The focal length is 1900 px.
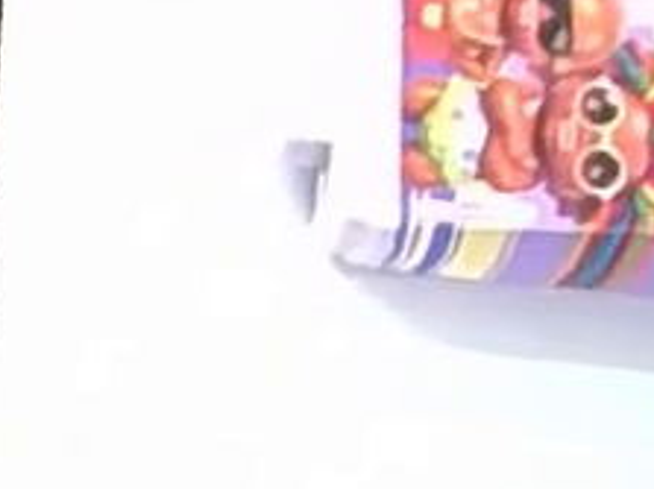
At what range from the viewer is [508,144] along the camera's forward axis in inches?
15.63

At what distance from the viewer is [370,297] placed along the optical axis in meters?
0.412

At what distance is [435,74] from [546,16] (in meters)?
0.027

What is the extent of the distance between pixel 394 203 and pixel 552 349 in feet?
0.162

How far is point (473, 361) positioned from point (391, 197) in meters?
0.042

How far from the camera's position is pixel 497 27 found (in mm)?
405

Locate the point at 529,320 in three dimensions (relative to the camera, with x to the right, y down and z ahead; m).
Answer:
(0.043, 0.016, 0.413)

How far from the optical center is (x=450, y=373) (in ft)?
1.343

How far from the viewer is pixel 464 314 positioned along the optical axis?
412 millimetres

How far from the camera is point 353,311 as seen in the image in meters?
0.413

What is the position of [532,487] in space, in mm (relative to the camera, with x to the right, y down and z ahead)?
(43, 51, 402)

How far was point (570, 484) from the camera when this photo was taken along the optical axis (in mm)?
402

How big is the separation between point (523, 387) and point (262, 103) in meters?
0.084

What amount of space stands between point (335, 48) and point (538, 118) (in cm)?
4.6

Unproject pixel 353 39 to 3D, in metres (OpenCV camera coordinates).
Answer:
(0.005, -0.044, 0.406)

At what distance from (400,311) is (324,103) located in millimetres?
48

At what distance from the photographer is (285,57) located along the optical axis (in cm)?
41.6

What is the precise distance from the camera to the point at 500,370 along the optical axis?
1.342 feet
